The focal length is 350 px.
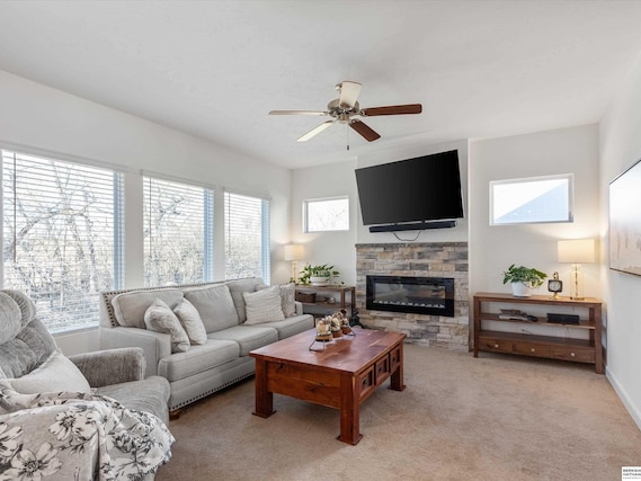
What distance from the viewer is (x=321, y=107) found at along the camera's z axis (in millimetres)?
3432

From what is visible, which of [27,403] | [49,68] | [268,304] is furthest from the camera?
[268,304]

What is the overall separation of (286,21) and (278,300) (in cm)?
287

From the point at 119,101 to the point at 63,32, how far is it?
1073mm

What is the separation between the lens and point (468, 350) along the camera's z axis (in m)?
4.39

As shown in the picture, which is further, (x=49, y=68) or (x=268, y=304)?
(x=268, y=304)

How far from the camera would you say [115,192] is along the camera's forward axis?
349cm

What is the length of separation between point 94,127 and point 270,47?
201cm

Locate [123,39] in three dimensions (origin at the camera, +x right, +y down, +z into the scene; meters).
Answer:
(-1.29, -1.31, 2.29)

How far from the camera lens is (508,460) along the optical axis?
2095 mm

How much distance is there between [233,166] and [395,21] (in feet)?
10.6

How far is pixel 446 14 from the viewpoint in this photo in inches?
81.6

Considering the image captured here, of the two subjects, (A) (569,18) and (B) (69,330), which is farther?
(B) (69,330)

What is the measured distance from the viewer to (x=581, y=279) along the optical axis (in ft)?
13.2

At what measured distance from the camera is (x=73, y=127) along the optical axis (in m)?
3.12

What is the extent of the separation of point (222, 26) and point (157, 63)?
73 centimetres

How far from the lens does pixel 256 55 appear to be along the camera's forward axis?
248 cm

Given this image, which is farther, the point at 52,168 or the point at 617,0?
the point at 52,168

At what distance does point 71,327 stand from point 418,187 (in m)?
3.98

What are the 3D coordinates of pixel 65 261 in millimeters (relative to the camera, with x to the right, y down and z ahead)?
(-2250, 189, 3087)

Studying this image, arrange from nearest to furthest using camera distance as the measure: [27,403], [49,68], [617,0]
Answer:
[27,403]
[617,0]
[49,68]

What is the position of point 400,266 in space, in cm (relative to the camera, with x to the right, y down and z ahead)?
(110, 36, 488)

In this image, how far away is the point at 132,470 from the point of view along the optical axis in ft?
4.16
